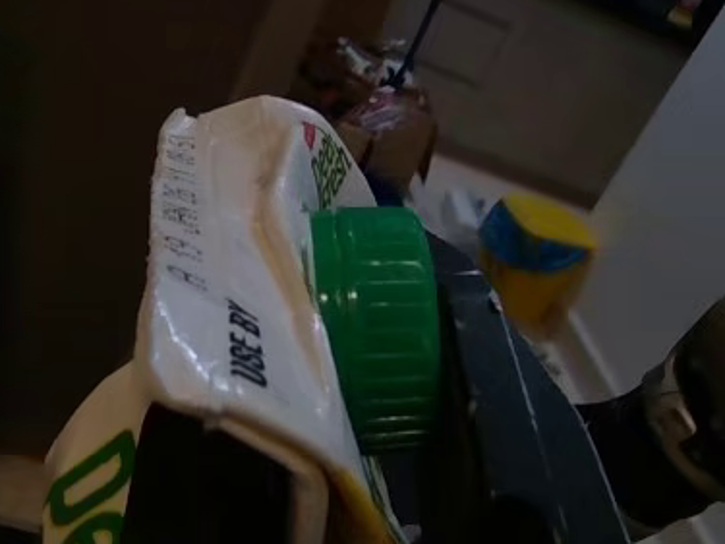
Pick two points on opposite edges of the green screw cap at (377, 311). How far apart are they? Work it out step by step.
Actual span ≈ 2.5 cm
Opposite edges: (367, 210), (392, 450)
Span in the image = sqrt((392 - 367)^2 + (450 - 210)^2) = 241 px
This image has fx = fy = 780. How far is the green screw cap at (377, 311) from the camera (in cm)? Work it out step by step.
Distance from the camera = focal length * actual span / span in the image = 780 * 2.5 / 241 = 8.1 cm
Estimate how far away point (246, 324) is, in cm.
6.8
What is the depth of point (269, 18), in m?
0.910
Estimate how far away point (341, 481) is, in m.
0.063
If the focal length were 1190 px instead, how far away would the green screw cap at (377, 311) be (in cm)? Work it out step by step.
Distance from the camera = focal length * actual span / span in the image = 1190 * 2.5 / 241 = 12.3 cm
